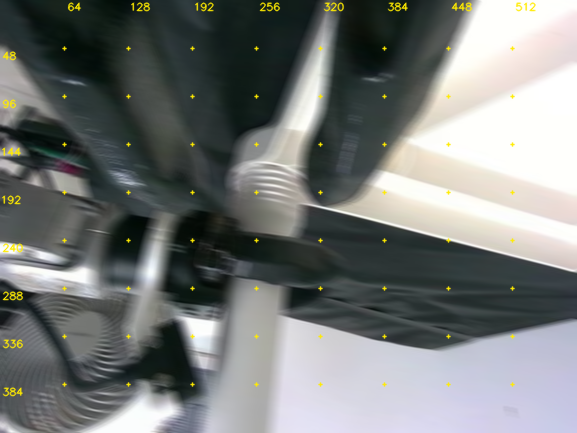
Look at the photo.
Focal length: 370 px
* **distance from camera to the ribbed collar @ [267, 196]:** 9.7 in
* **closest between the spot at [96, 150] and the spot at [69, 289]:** the spot at [96, 150]
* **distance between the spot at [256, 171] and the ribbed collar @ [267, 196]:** 0.8 in
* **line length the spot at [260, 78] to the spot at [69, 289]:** 6.7 in
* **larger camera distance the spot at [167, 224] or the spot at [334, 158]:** the spot at [167, 224]
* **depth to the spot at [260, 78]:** 9.6 in
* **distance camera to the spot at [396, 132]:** 2.6 in
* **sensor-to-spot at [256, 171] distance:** 10.0 in
